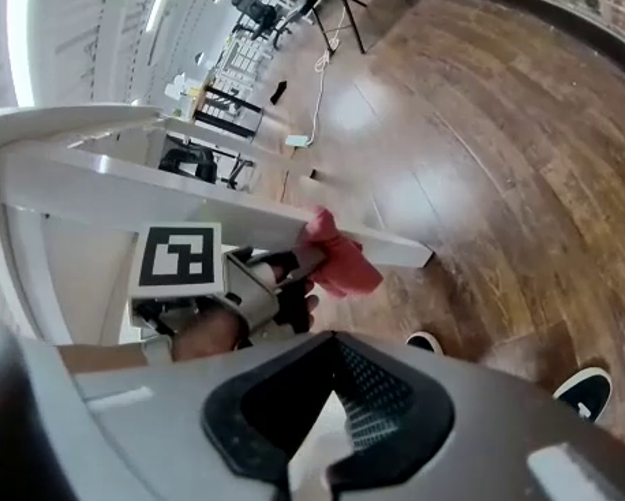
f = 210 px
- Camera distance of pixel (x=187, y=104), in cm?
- Approximately 178 centimetres.
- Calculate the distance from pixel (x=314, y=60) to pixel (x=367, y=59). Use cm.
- Somewhere around 80 centimetres.
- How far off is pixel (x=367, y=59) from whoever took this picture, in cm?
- It's roughly 76 centimetres from the lens.
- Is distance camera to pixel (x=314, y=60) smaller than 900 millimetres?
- No
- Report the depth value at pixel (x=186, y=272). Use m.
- Depth: 0.13 metres.
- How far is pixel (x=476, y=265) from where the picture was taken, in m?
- Its depth is about 0.38 metres.
